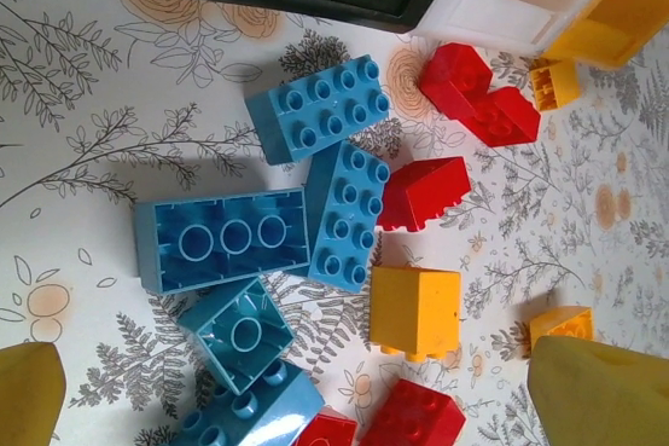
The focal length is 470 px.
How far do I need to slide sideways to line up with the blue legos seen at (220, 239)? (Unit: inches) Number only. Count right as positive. -1.0
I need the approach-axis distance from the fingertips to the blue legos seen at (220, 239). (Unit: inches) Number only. 3.0
